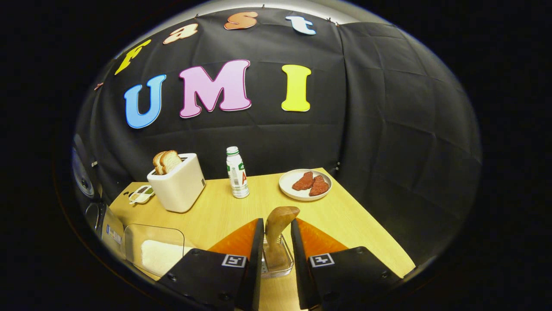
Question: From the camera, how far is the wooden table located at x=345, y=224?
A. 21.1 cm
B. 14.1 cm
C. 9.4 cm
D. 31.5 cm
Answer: D

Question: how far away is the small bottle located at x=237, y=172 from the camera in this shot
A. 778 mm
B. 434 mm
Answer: B

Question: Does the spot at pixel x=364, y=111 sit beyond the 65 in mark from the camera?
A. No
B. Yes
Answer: A

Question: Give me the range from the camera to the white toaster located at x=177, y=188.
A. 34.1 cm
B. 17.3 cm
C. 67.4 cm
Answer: A

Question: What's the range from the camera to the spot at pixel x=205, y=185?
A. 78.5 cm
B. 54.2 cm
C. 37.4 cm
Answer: B

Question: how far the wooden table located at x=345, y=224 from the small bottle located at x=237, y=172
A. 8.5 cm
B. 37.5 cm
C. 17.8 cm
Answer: B

